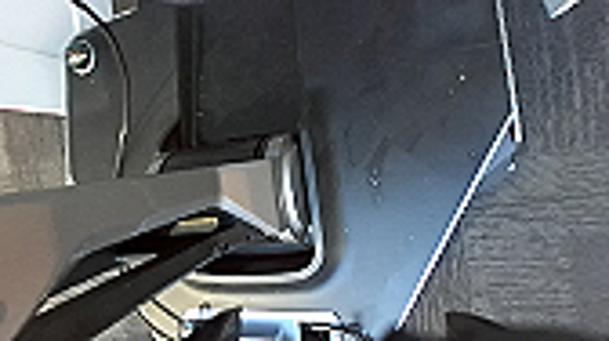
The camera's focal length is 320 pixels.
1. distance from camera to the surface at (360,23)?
The camera sees the surface at (360,23) at a depth of 402 mm.
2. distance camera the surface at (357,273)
The surface at (357,273) sits 394 mm from the camera.
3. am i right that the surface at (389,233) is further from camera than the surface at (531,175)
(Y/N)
N
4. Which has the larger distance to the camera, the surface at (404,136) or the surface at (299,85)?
Out of the surface at (404,136) and the surface at (299,85), the one further from the camera is the surface at (299,85).
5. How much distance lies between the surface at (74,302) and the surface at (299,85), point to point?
The distance from the surface at (74,302) to the surface at (299,85) is 369 mm.
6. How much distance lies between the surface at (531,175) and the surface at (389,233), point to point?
The real-world distance between the surface at (531,175) and the surface at (389,233) is approximately 408 mm.
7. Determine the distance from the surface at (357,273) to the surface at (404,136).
Going straight from the surface at (357,273) to the surface at (404,136) covers 179 mm.
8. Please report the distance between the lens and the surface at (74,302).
From the look of it, the surface at (74,302) is 158 mm from the camera.
